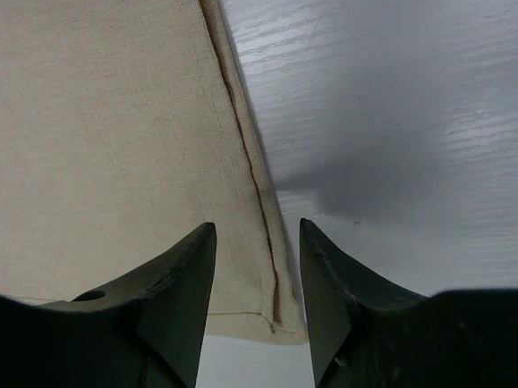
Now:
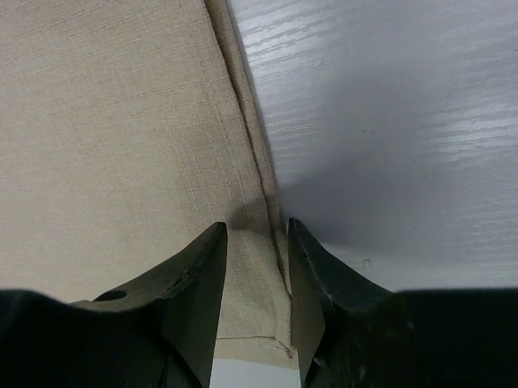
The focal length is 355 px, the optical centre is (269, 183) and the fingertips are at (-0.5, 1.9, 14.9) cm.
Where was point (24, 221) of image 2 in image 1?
[31, 203]
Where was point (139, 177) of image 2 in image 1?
[139, 163]
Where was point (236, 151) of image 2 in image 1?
[228, 139]
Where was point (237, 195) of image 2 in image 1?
[230, 179]
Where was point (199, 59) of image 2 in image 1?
[196, 57]
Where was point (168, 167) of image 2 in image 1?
[172, 151]
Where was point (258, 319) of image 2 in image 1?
[247, 295]
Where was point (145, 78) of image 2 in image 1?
[148, 72]
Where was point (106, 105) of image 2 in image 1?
[111, 97]
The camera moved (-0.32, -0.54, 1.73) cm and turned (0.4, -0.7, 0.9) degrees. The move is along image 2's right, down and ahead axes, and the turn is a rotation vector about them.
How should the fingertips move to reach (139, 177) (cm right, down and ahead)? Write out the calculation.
In image 1: (139, 163)
Lens distortion: small
Corrected for the turn = (139, 163) rotated by (-0.4, 0.7, -0.9) degrees = (144, 168)
Shift in y = 168 − 177 = -9 px, too small to triangulate
Estimated depth ≈ 16.6 cm
Right of the camera = (x − centre x) × depth ÷ focal length = (139 − 269) × 16.6 ÷ 355 = -6.1 cm
Down from the camera = (y − centre y) × depth ÷ focal length = (177 − 183) × 16.6 ÷ 355 = -0.3 cm
Offset = (right, down, depth) − fingertips = (-6.1, -0.3, 16.6) − (-0.5, 1.9, 14.9) = (-5.6, -2.2, 1.7) cm
Is that point where the fingertips would close? no
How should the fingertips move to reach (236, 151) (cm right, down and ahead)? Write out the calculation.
In image 1: (228, 139)
Lens distortion: small
Corrected for the turn = (228, 139) rotated by (-0.4, 0.7, -0.9) degrees = (232, 142)
Shift in y = 142 − 151 = -9 px, too small to triangulate
Estimated depth ≈ 14.3 cm
Right of the camera = (x − centre x) × depth ÷ focal length = (236 − 269) × 14.3 ÷ 355 = -1.3 cm
Down from the camera = (y − centre y) × depth ÷ focal length = (151 − 183) × 14.3 ÷ 355 = -1.3 cm
Offset = (right, down, depth) − fingertips = (-1.3, -1.3, 14.3) − (-0.5, 1.9, 14.9) = (-0.8, -3.2, -0.6) cm
Is that point where the fingertips would close? no
